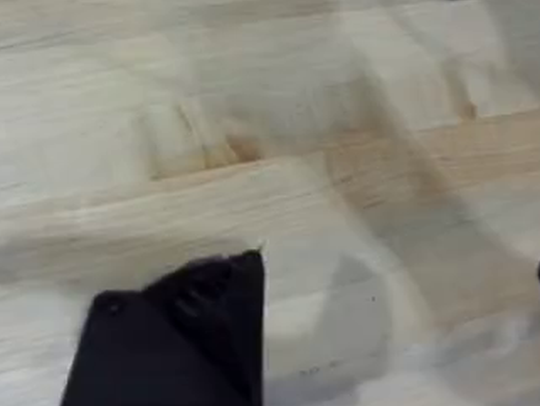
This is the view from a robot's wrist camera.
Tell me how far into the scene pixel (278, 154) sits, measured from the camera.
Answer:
40.2 cm
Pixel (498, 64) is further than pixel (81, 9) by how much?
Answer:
7.7 cm
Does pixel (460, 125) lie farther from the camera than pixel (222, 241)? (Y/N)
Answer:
Y
